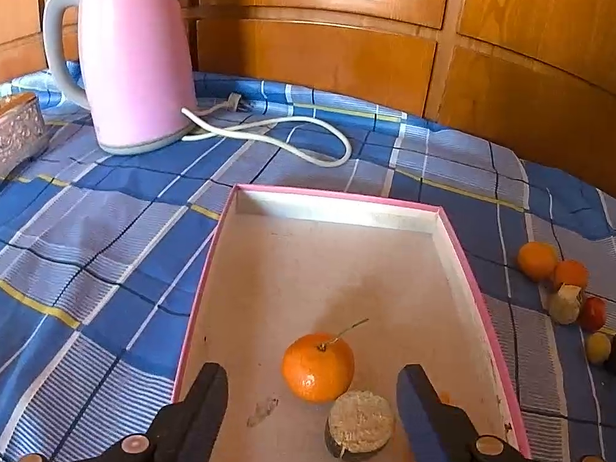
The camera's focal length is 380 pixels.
Operator: Would a 2 centimetres slot accommodate the orange located at (318, 363) widthwise? Return a boolean.
Robot: False
Operator: Please tell me whether the orange located at (318, 363) or the pink kettle located at (135, 57) is farther from the camera.
Robot: The pink kettle.
Operator: how far is the pink kettle located at (135, 57) from the orange located at (318, 363) in real life
Give it in centimeters. No need to be exact. Say it as you would aloud.
Robot: Thirty-eight centimetres.
